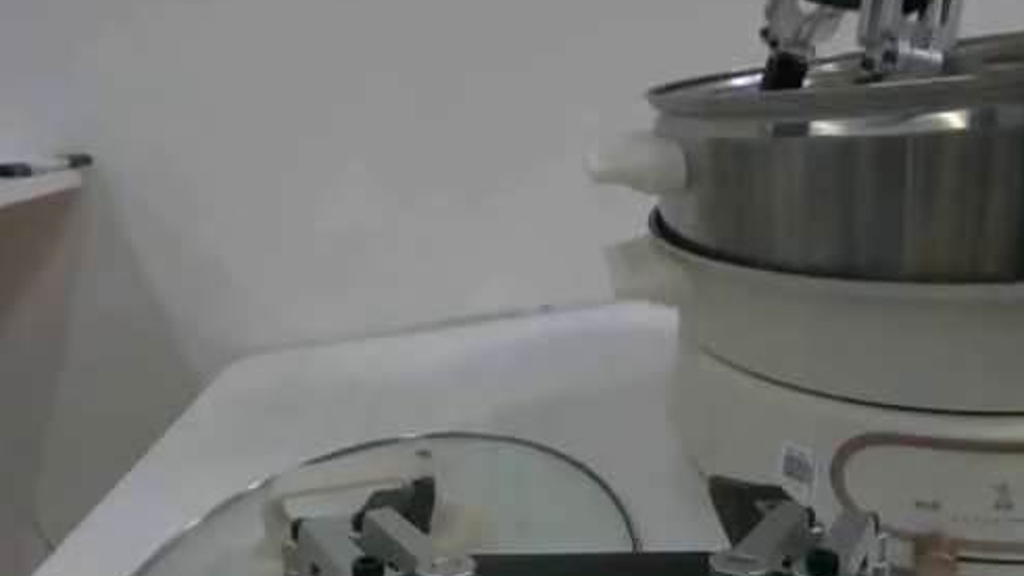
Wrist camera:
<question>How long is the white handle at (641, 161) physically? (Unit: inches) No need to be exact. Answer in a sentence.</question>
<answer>The estimate for the length of the white handle at (641, 161) is 2 inches.</answer>
